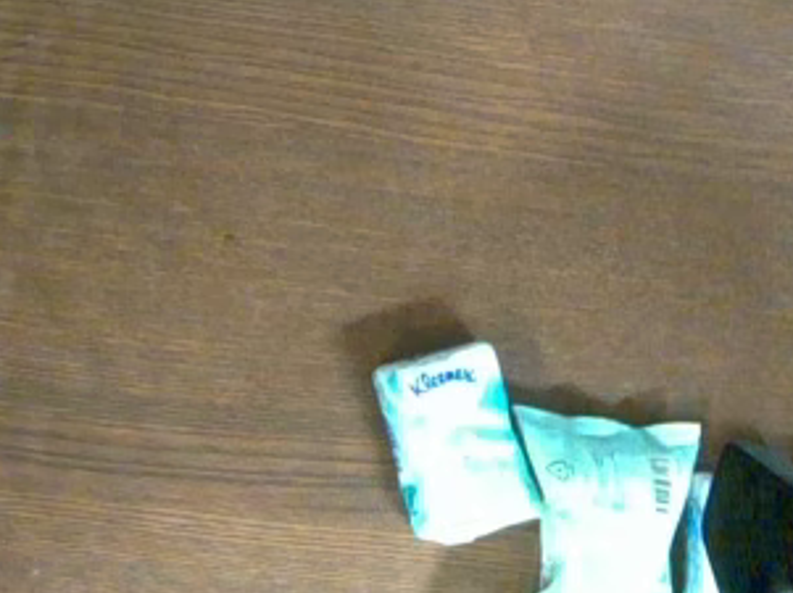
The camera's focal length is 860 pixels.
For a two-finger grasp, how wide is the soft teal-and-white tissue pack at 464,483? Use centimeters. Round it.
~5 centimeters
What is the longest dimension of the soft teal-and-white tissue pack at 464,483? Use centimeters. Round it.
~8 centimeters
